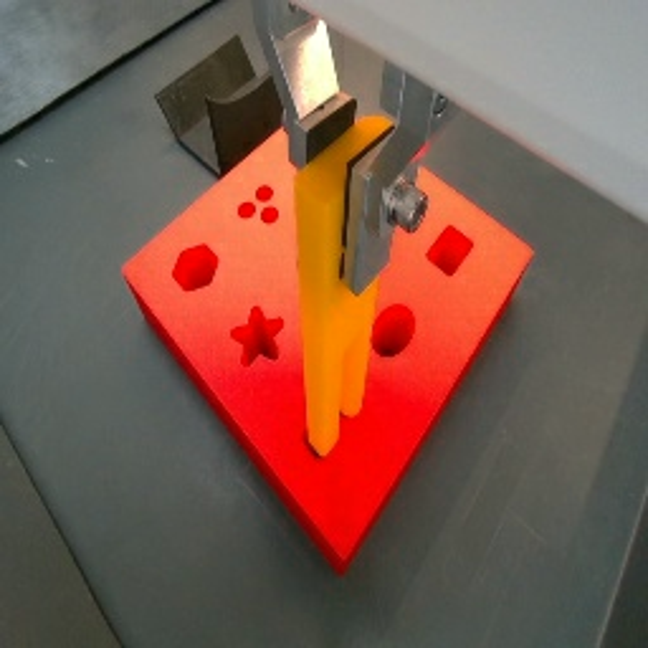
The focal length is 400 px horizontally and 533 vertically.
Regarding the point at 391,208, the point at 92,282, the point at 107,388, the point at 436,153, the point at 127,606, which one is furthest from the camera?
the point at 436,153

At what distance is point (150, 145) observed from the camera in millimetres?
438

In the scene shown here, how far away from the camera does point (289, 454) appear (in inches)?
9.58

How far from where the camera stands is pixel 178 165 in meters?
0.423

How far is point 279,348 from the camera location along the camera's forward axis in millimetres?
274

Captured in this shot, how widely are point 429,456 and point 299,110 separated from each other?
229 mm

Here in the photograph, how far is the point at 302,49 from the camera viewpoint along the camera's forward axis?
0.110m

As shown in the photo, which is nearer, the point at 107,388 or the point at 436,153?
the point at 107,388

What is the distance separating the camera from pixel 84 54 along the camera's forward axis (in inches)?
18.93

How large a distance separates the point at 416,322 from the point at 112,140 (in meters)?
0.375

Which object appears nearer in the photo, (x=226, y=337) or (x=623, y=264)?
(x=226, y=337)

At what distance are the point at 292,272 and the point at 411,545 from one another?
0.550 ft

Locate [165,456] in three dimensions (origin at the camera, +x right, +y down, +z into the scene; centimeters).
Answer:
(-11.1, 7.2, 29.2)

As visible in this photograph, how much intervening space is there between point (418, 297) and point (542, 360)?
0.398 feet

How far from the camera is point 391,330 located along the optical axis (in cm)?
30.4

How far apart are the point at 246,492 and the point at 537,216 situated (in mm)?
337

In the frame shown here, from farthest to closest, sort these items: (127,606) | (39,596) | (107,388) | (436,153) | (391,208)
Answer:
(436,153)
(107,388)
(127,606)
(39,596)
(391,208)

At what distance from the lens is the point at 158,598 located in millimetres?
253

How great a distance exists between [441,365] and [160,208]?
0.967 feet

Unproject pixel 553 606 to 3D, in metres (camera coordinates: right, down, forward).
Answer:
(0.151, 0.134, 0.250)

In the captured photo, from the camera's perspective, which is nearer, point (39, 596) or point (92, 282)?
point (39, 596)

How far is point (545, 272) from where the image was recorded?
361 millimetres

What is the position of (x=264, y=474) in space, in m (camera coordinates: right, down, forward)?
(-0.036, 0.077, 0.277)
